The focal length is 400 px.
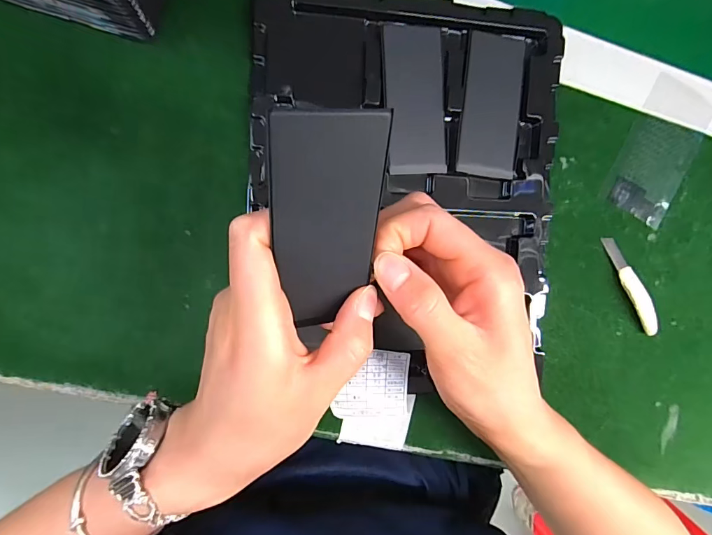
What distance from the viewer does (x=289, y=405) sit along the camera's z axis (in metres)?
0.173

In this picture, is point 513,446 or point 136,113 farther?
point 136,113

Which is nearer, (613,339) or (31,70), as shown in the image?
(31,70)

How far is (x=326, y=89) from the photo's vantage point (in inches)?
10.78

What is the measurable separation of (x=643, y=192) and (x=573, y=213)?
0.059 m

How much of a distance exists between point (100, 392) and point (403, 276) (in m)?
0.229

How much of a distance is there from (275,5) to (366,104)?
3.34 inches

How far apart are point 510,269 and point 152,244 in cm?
22.7

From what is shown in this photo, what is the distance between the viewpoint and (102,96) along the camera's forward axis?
0.260 m

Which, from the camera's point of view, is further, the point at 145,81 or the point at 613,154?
the point at 613,154

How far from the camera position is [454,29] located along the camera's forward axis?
282 mm

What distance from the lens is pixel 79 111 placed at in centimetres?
26.0

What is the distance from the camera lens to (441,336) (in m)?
0.176

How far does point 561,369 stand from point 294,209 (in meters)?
0.272

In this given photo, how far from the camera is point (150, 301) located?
0.892 feet

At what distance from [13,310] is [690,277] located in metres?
0.502

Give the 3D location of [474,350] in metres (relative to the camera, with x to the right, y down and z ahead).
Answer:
(0.053, 0.037, 0.179)

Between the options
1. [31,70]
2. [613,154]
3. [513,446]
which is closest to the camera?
[513,446]

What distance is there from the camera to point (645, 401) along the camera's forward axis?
0.332m

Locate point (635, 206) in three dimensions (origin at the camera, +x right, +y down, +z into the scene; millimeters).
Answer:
(221, -48, 318)

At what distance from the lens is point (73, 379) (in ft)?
0.873

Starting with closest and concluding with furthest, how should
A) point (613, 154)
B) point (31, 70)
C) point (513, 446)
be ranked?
1. point (513, 446)
2. point (31, 70)
3. point (613, 154)

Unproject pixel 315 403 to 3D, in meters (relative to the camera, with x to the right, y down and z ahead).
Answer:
(-0.018, 0.061, 0.179)
